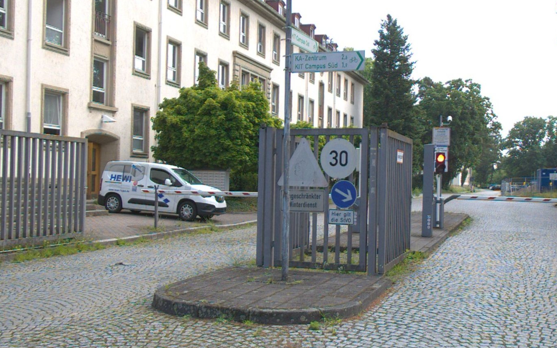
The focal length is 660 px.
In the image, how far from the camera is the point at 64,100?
83.0 feet

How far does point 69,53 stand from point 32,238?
13.6 metres

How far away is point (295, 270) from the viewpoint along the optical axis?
9.71 m

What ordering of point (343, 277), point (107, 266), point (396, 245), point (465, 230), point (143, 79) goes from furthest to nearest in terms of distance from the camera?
1. point (143, 79)
2. point (465, 230)
3. point (107, 266)
4. point (396, 245)
5. point (343, 277)

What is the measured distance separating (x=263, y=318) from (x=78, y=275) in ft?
15.2

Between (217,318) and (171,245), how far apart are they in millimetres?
8970

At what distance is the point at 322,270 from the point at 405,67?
204ft

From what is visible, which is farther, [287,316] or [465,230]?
[465,230]

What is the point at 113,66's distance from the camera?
92.3 ft

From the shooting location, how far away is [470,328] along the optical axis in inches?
271

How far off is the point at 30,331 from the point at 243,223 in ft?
55.7

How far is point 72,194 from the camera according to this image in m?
14.5

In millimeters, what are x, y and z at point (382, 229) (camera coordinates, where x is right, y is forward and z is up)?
(1573, 9942, -804)

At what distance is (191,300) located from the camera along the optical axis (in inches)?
285

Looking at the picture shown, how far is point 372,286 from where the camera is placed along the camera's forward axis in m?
8.38

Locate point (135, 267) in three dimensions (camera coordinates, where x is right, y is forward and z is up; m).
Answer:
(-2.42, 11.25, -1.51)

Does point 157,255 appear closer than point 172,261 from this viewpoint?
No

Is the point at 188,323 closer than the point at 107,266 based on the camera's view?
Yes

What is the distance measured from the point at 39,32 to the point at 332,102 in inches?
1589

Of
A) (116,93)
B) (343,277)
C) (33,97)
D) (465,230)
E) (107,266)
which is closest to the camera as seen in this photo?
(343,277)

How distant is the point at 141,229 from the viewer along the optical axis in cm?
1833

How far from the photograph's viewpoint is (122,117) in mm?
28770

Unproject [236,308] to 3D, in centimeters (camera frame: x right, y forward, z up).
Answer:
(-43, 689, -133)
